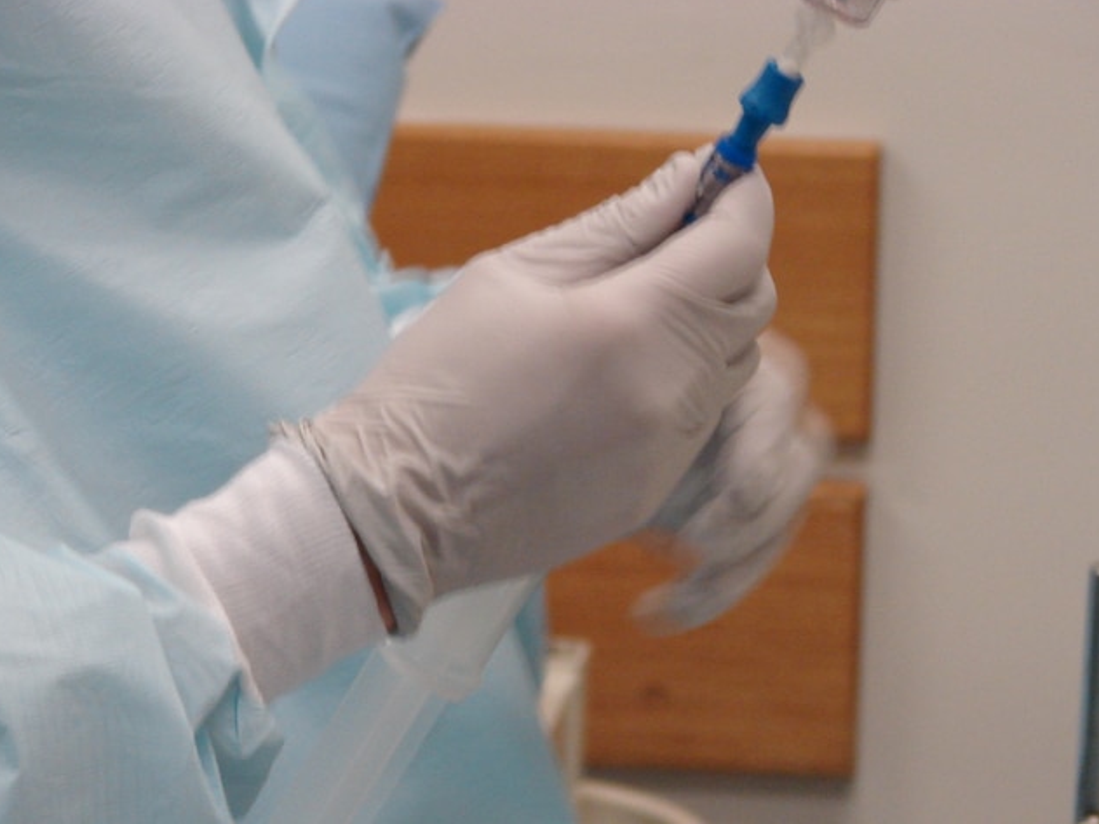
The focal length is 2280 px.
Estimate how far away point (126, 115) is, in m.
0.723
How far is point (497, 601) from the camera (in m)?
0.701
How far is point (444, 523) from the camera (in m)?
0.657
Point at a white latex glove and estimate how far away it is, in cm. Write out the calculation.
Location: (551, 391)
Opposite edges: (363, 544), (770, 206)
Apparent size = √((770 - 363)² + (544 - 206)²) = 529 px
Actual size ≈ 15.5 cm
Distance = focal length × actual size / apparent size = 2280 × 15.5 / 529 = 66.8 cm
